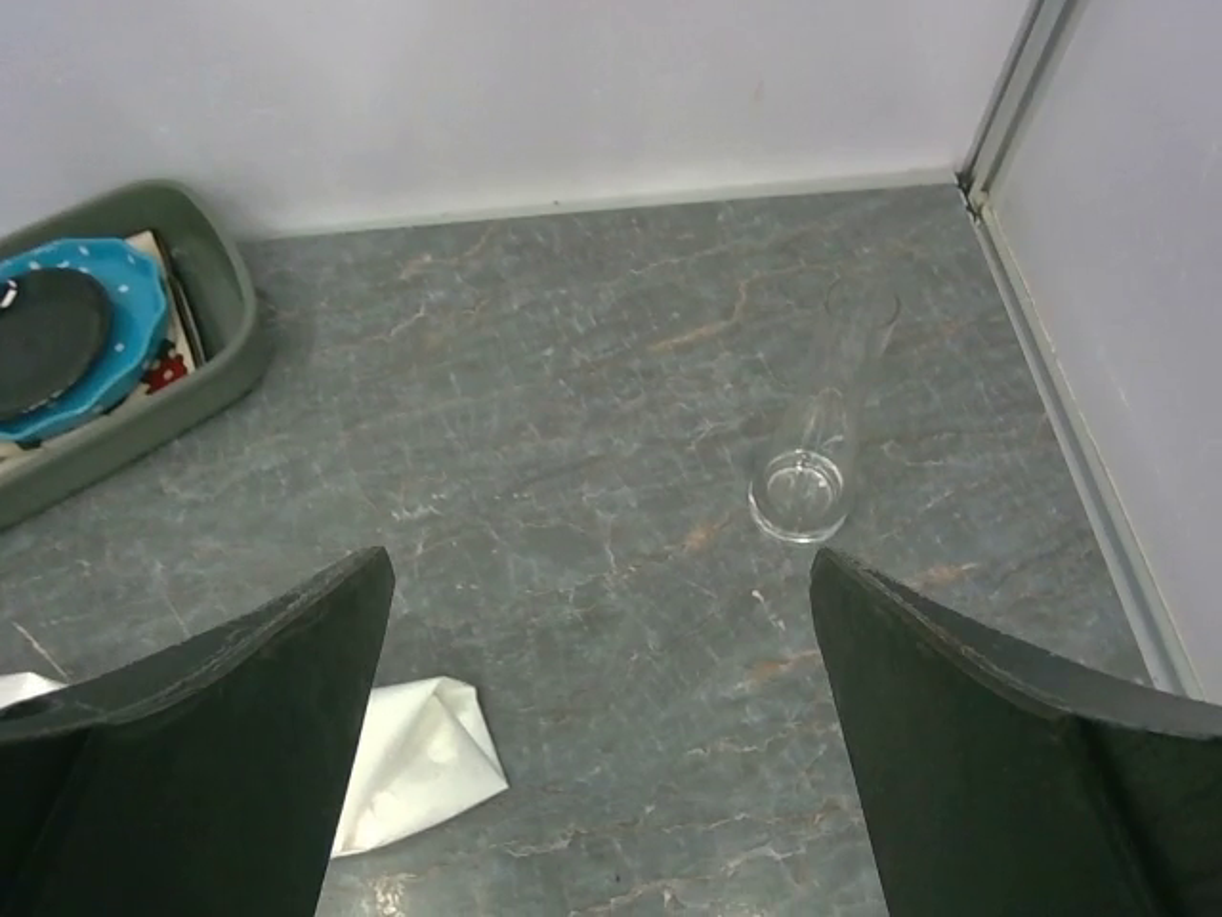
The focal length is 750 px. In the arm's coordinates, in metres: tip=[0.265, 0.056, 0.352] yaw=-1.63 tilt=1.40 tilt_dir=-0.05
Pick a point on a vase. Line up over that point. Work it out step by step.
Vase: pixel (799, 493)
Where the gripper would land: (656, 788)
Offset right in the picture ≈ 0.108 m
Offset up in the picture ≈ 0.187 m
Picture right, in the arm's axes = (cos(yaw), sin(yaw)) = (cos(-1.63), sin(-1.63)) = (-0.059, -0.998)
Picture up, in the arm's axes = (-sin(yaw), cos(yaw)) = (0.998, -0.059)
Move = offset right × picture right + offset up × picture up = 0.108 × (-0.059, -0.998) + 0.187 × (0.998, -0.059) = (0.180, -0.119) m
New position = tip + move = (0.265, 0.056) + (0.180, -0.119) = (0.445, -0.063) m
Length of the move = √(0.180² + (-0.119)²) = 0.216 m
Lined up before the move (within 0.02 m)? 0.216 ≥ 0.02, so no
